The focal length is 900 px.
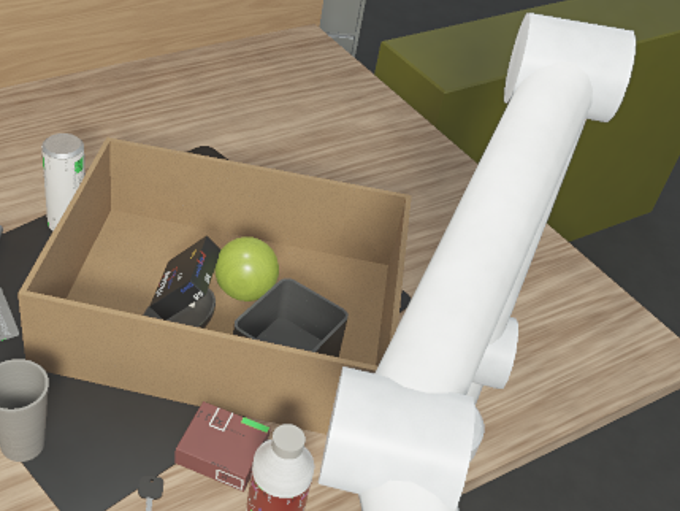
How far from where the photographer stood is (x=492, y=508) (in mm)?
1769

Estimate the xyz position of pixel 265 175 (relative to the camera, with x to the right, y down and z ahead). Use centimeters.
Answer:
(-9.6, -10.3, 114.6)

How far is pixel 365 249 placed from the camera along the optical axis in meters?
1.208

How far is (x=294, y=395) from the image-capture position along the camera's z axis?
96.7 cm

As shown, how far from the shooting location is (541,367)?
1136 mm

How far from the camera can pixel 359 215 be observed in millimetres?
1171

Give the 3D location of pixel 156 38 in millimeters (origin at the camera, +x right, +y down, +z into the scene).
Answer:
(-316, -374, 1517)

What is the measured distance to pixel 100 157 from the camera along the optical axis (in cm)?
111.1

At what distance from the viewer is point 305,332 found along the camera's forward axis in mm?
1103

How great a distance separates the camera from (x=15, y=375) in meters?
0.892

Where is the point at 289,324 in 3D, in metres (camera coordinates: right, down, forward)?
(-0.063, 0.085, 1.108)

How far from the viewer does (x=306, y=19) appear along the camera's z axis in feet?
5.532

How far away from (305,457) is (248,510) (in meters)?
0.100

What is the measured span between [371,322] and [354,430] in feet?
2.030
